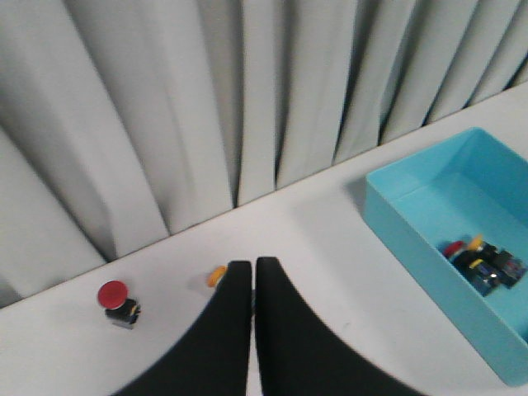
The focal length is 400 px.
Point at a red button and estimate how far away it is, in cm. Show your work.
Location: (112, 293)
Edge pixels: (97, 294), (127, 294)
Apparent size = 127 - 97 = 30 px
Actual size ≈ 3.7 cm
Depth = focal length × actual size / apparent size = 400 × 3.7 / 30 = 49.3 cm
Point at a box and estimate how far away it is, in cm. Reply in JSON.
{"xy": [460, 189], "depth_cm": 71.5}
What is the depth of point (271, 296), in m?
0.09
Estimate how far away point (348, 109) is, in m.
0.67
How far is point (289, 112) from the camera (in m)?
0.59
